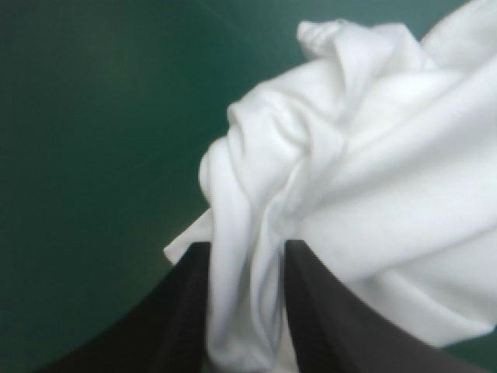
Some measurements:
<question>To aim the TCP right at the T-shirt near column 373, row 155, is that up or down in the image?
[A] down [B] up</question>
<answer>B</answer>
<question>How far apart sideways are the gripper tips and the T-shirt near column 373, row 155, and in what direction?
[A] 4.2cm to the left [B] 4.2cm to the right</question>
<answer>B</answer>
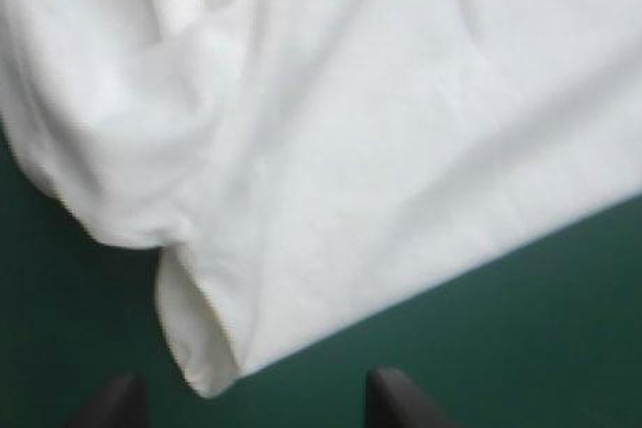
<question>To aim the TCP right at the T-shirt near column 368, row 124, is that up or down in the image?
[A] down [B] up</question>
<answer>B</answer>
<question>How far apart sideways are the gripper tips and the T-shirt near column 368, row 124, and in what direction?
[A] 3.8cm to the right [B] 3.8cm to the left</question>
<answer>A</answer>
